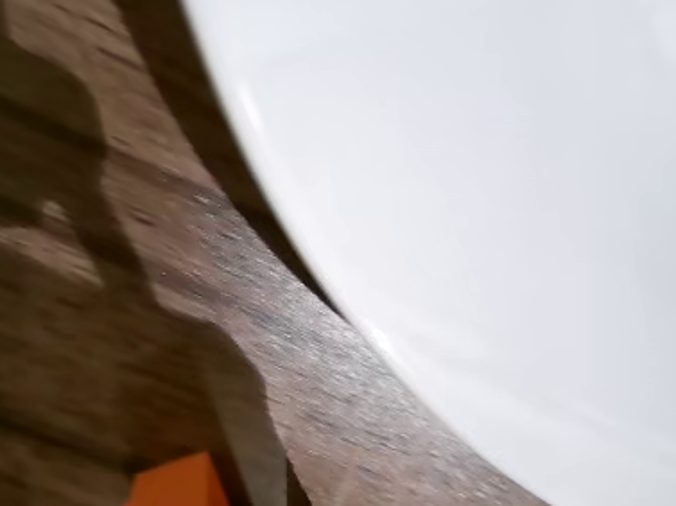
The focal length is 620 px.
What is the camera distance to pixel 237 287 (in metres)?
0.076

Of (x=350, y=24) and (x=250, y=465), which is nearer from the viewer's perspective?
(x=350, y=24)

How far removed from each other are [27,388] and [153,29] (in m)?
0.044

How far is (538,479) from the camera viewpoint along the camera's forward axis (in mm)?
67

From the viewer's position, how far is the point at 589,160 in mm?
76

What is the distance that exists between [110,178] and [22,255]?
14 mm

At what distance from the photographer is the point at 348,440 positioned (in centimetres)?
8.4

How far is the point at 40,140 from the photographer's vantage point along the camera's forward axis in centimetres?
6.7

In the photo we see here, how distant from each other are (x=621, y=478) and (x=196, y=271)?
53mm

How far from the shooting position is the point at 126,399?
7.4 cm

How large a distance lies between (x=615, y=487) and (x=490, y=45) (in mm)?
48

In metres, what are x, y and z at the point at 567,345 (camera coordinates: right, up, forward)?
(0.024, -0.010, 0.071)

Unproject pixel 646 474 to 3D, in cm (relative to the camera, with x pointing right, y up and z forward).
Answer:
(3.4, -2.5, 7.3)

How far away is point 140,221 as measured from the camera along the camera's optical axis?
71 millimetres

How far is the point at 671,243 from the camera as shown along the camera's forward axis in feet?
0.264

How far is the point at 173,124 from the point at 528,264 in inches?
1.62

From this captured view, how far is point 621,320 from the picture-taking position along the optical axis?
0.075 metres

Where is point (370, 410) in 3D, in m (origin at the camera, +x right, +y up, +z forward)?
(0.004, -0.021, 0.084)

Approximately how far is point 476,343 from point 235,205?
3.1 centimetres
